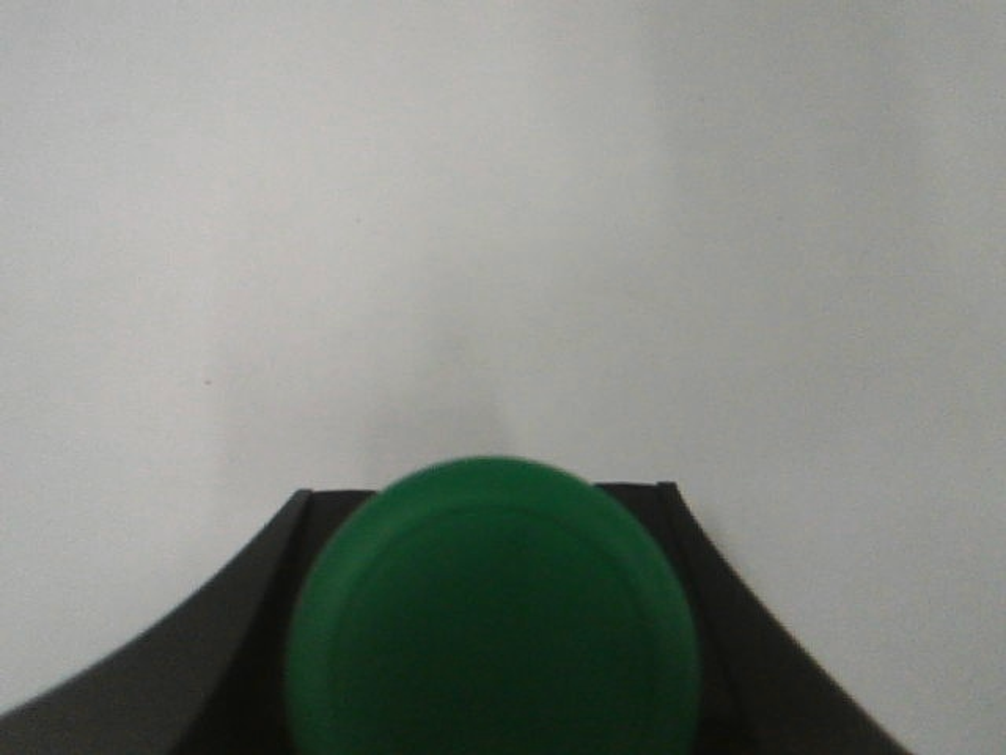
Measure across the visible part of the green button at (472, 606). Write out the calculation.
Actual size ≈ 4.0 cm
Opposite edges: (297, 606), (687, 606)
Apparent size = 687 - 297 = 390 px
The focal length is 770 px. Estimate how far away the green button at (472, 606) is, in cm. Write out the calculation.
Depth = focal length * actual size / apparent size = 770 * 4.0 / 390 = 7.9 cm
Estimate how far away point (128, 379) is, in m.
0.158
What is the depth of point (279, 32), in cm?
17.3
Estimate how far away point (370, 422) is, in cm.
15.6
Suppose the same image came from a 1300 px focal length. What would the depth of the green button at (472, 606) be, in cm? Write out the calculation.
Depth = focal length * actual size / apparent size = 1300 * 4.0 / 390 = 13.3 cm
